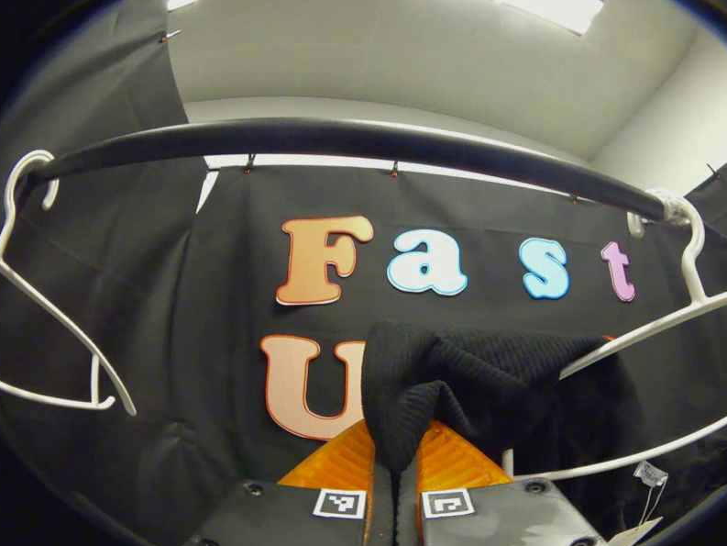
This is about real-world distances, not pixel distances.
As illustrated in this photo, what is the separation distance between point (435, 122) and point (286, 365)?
2.113m

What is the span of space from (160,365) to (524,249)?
46.16 inches

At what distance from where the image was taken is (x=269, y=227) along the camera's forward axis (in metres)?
0.902

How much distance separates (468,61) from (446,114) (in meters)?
0.600

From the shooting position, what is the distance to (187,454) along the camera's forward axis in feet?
1.613

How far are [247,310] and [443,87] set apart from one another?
216.9 cm

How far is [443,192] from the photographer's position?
3.423 ft

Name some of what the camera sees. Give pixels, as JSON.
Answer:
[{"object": "white hanger", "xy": [716, 302]}, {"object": "black rail", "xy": [361, 142]}, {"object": "black knit garment", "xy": [489, 381]}]

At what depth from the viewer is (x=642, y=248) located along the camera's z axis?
78.4 centimetres

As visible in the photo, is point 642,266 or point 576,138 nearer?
point 642,266

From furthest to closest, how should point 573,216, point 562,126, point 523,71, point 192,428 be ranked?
point 562,126 → point 523,71 → point 573,216 → point 192,428

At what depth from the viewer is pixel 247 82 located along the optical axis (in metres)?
1.601

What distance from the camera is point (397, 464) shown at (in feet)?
0.287

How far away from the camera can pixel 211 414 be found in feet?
1.922

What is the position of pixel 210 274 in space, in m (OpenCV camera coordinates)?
(-0.449, 0.006, 0.774)

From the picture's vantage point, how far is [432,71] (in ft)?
5.235

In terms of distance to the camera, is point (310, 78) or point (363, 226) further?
point (310, 78)

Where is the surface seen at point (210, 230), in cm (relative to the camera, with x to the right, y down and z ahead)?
(-50.5, -15.5, 86.0)
